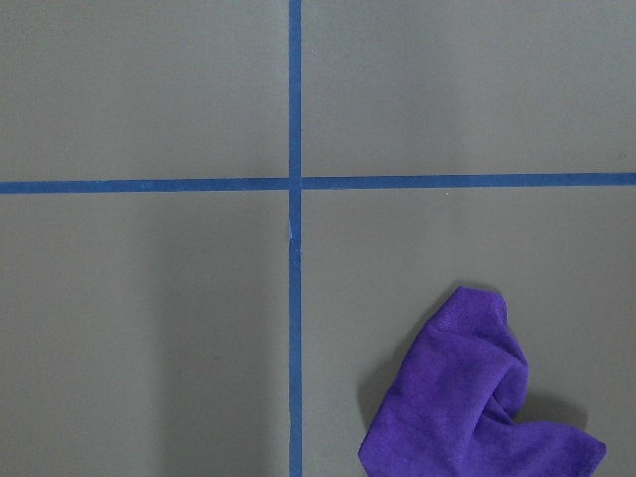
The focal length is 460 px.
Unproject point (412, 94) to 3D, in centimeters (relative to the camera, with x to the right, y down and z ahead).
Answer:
(7.5, -11.4, 36.9)

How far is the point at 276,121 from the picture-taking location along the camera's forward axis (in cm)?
37.1

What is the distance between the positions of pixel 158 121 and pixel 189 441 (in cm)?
25.8

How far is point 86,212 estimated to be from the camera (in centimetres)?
37.3

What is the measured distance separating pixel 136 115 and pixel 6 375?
0.235 metres

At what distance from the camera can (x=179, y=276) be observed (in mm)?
369

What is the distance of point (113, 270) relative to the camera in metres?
0.371

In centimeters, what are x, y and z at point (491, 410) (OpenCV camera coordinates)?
(12.6, 12.8, 33.7)

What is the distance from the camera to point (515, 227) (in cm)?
36.3

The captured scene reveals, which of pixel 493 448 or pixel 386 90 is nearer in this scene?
pixel 493 448

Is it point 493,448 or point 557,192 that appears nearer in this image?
point 493,448

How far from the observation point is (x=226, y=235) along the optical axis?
369 millimetres

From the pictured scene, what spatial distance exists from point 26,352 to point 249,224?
0.209 m

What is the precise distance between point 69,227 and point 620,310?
0.444m

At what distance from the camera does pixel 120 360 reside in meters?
0.368

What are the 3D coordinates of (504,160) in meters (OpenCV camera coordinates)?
(0.147, -0.061, 0.365)

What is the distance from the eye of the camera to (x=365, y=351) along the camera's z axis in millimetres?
364

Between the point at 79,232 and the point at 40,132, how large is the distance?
0.089 metres

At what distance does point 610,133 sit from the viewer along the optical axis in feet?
1.189

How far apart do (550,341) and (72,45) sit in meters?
0.455
